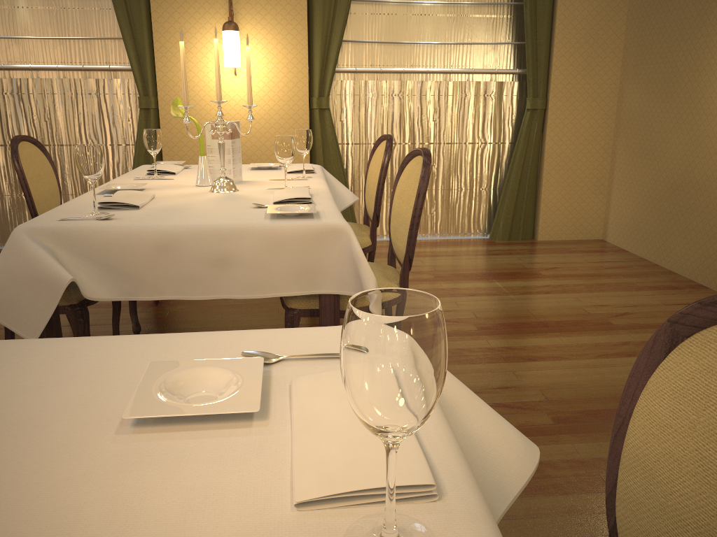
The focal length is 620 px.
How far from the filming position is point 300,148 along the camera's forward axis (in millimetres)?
2951

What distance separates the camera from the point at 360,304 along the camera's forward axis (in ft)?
1.71

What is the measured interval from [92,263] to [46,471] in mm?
1381

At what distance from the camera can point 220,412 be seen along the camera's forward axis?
736 mm

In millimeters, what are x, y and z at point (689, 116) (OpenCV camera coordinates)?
(2127, -979, 3993)

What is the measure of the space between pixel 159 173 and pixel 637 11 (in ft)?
11.9

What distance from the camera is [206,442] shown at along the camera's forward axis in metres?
0.71

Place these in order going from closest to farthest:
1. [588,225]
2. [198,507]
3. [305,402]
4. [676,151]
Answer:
[198,507] → [305,402] → [676,151] → [588,225]

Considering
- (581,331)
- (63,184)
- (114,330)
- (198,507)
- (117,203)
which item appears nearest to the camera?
(198,507)

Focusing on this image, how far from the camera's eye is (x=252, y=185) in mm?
2743

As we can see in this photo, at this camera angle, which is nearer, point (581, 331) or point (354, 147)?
point (581, 331)

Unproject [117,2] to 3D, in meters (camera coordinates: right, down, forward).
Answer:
(-1.66, -1.84, 4.30)

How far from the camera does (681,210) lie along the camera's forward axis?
4.10 meters

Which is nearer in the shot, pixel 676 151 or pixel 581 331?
pixel 581 331

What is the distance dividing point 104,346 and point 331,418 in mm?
449

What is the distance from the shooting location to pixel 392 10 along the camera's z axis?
185 inches

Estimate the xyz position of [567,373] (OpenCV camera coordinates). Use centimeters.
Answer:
(89, 45, 265)

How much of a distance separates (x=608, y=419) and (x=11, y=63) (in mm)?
4576

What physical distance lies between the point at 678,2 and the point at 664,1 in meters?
0.16

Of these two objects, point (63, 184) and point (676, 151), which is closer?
point (676, 151)

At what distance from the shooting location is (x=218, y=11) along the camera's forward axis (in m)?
4.36

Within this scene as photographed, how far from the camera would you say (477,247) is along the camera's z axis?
4857 millimetres

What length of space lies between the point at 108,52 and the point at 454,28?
8.53 ft
